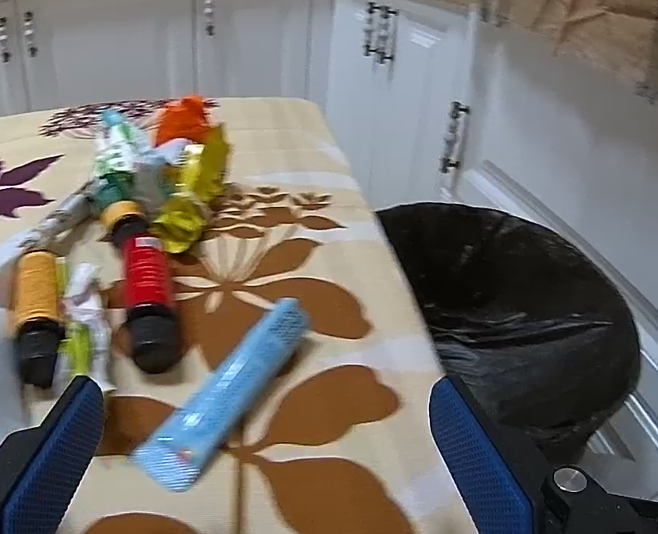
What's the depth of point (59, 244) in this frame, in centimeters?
24 centimeters
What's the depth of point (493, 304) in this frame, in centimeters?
48 centimeters
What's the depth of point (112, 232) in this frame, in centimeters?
23 centimeters
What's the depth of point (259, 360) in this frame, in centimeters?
18 centimeters
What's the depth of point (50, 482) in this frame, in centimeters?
7 centimeters
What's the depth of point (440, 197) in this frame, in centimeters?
81 centimeters
